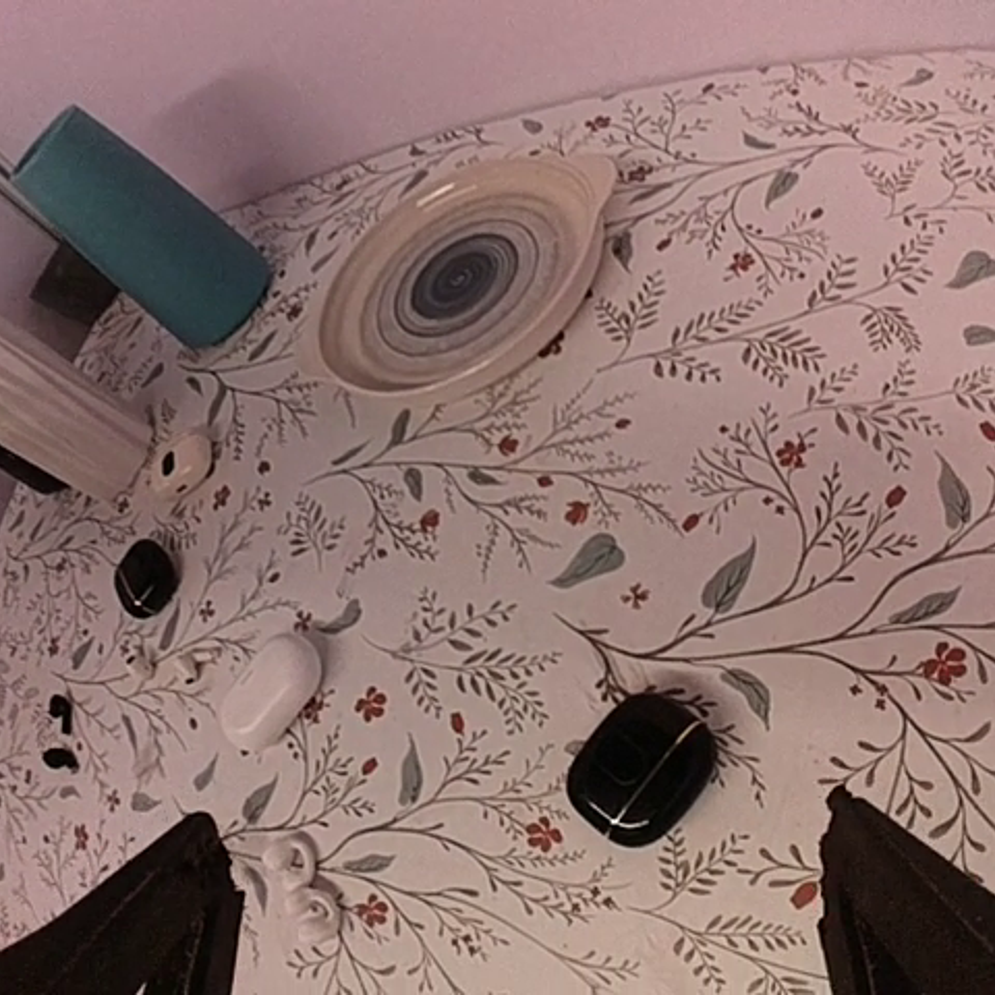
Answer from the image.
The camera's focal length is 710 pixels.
How big is the sideways gap from the hand to the black charging case near <645, 765>, and which way, in cm?
4.3 cm right
how far forward must the claw go to be level with the black charging case near <645, 765>
(in cm)
10.2 cm
